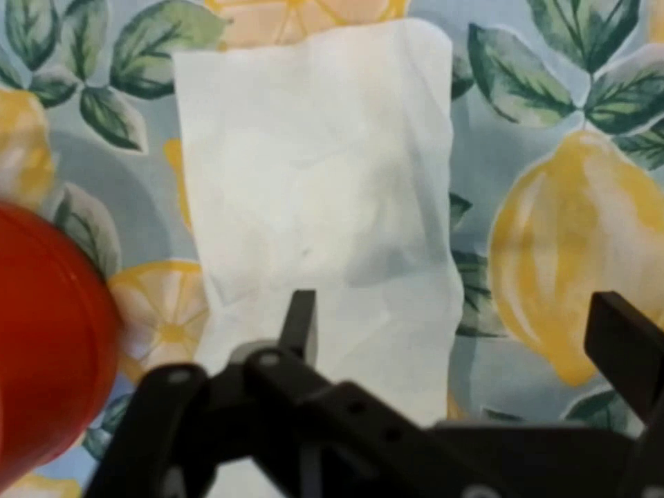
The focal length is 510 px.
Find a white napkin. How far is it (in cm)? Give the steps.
Pixel: (317, 130)
Opposite edges: (193, 232), (448, 220)
Size in the image = sqrt((448 - 193)^2 + (232 - 220)^2) = 255 px
Physical size: about 9.7 cm
Depth = focal length * physical size / size in the image = 510 * 9.7 / 255 = 19.4 cm
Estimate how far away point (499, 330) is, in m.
0.198
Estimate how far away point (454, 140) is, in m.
0.185
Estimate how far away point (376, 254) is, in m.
0.195
